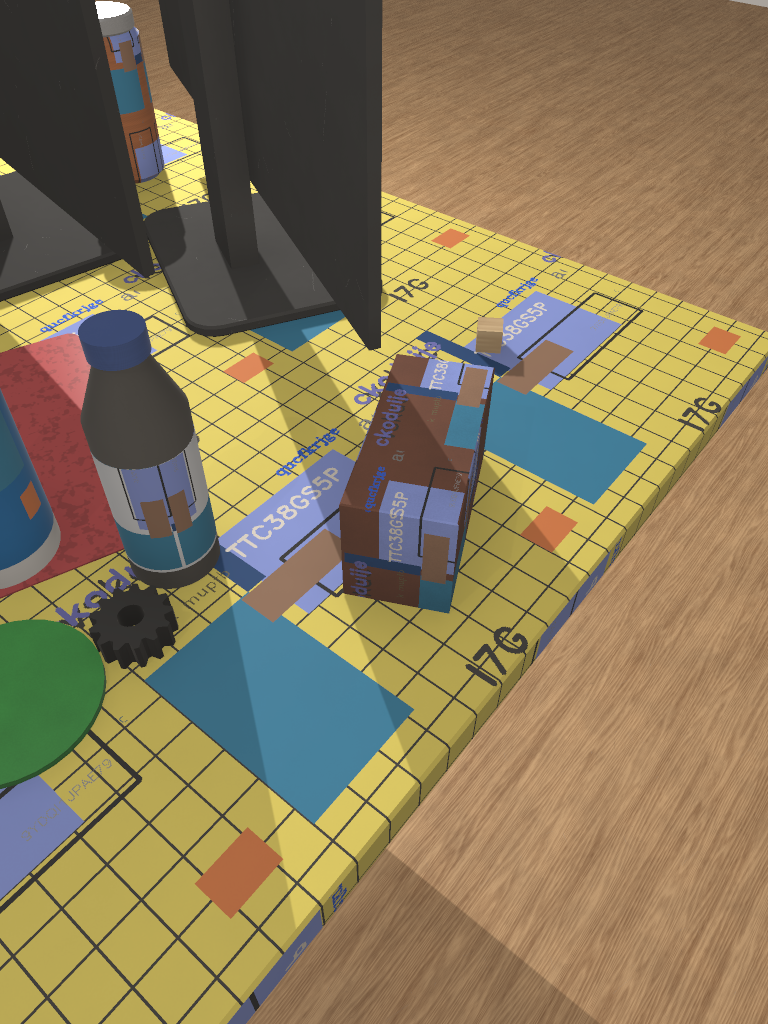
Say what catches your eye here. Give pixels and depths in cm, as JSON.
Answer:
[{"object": "monitor", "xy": [298, 152], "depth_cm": 50.4}, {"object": "bottle", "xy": [146, 454], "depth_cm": 38.4}]

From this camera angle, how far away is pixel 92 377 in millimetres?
370

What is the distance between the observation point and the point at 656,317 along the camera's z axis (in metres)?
0.66

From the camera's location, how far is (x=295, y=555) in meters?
0.48

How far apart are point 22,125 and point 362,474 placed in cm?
38.3

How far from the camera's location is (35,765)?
379 millimetres

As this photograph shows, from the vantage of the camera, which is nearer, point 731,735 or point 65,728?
point 65,728

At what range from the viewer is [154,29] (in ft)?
11.37

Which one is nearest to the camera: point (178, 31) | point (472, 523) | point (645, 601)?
point (472, 523)

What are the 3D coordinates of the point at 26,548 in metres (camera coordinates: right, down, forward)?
(-0.202, 0.021, 0.449)

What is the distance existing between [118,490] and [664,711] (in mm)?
1001

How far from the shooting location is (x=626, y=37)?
3.42 metres

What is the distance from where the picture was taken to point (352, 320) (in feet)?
1.63

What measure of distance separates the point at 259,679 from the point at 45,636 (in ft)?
0.39

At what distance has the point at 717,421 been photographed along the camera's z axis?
57.7 centimetres

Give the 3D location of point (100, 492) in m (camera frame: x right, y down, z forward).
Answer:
(-0.182, -0.013, 0.510)

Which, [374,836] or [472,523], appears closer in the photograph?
[374,836]

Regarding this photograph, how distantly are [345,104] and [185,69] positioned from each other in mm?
453
